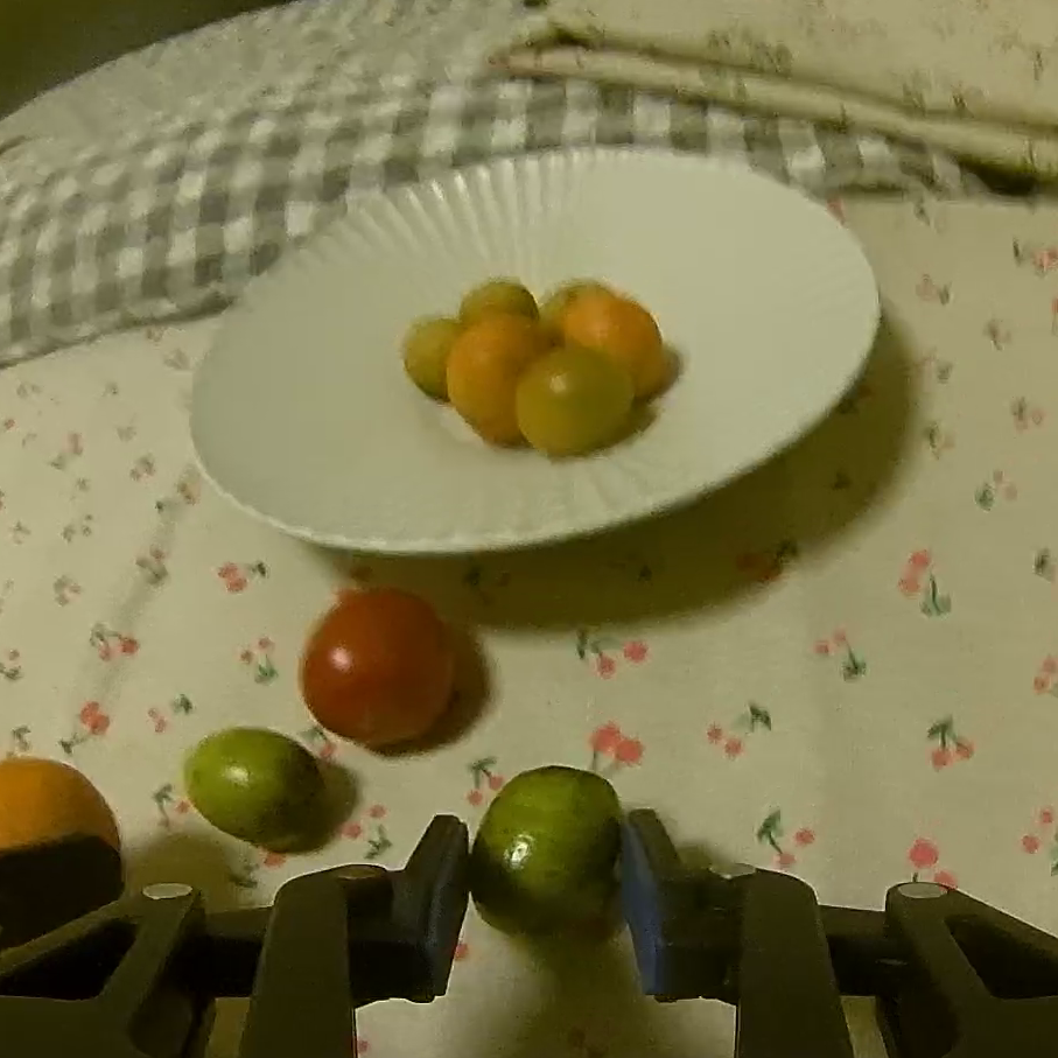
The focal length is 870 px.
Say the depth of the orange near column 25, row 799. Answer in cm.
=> 15.3 cm.
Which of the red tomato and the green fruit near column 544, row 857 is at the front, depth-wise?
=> The green fruit.
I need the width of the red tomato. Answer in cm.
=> 3.6 cm.
